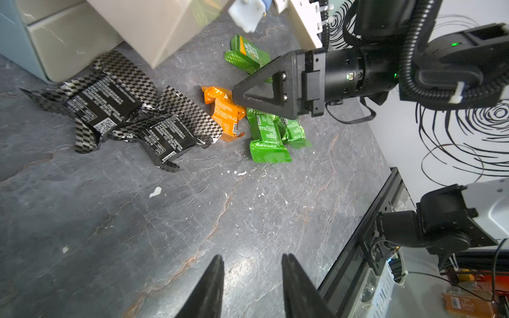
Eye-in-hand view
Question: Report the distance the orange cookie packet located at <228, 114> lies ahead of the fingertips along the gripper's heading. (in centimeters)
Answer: 15.9 centimeters.

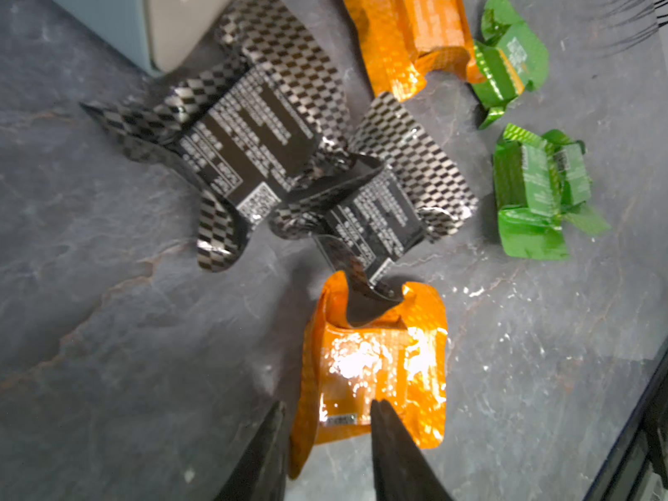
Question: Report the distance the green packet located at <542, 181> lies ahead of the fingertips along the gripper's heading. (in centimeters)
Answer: 11.7 centimeters.

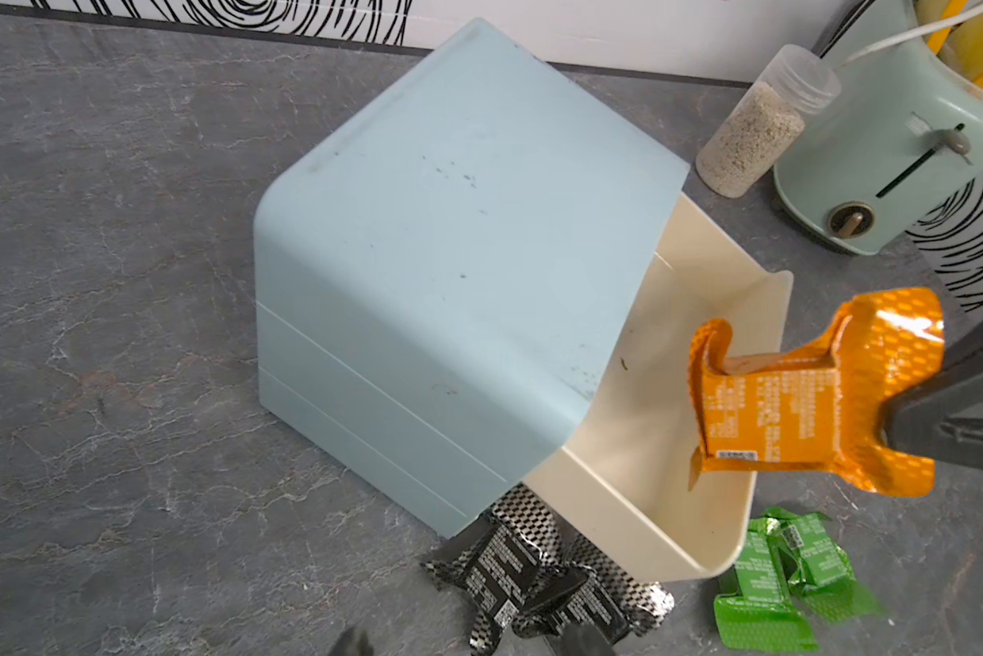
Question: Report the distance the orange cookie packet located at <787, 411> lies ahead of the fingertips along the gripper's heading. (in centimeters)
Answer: 9.3 centimeters.

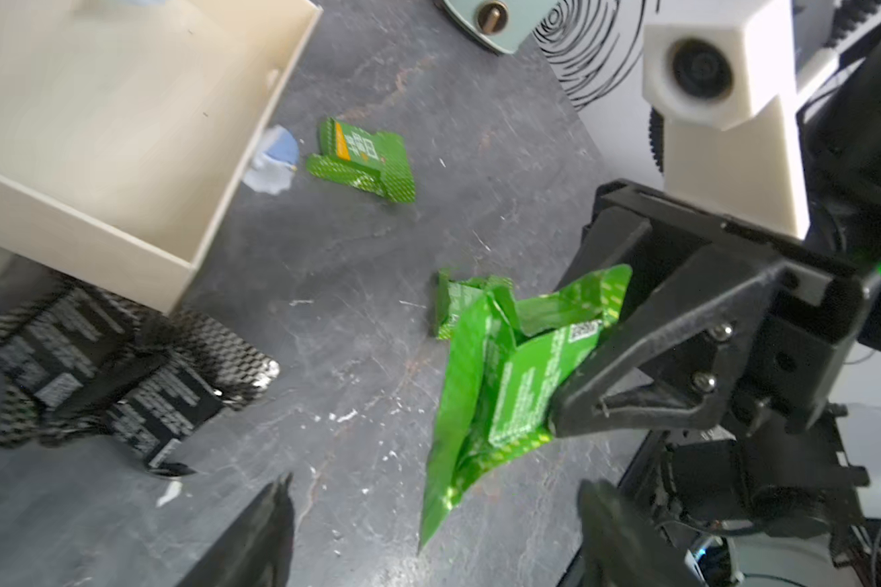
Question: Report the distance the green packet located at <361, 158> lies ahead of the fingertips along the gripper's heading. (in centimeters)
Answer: 28.2 centimeters.

